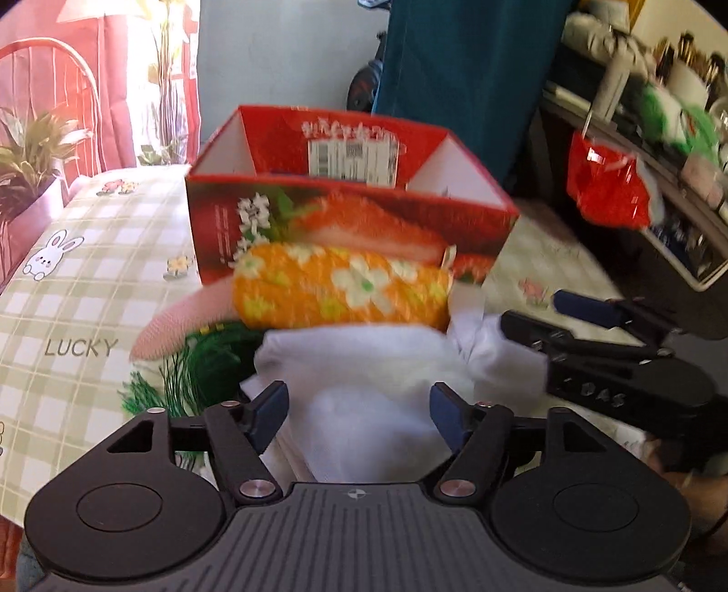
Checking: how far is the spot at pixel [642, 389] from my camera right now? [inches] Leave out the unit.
4
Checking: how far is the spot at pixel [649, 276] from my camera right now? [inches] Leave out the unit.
27
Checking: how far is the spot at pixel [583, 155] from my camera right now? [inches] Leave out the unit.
15
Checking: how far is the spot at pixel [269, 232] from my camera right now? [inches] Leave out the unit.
11
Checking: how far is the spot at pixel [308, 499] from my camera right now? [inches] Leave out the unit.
2
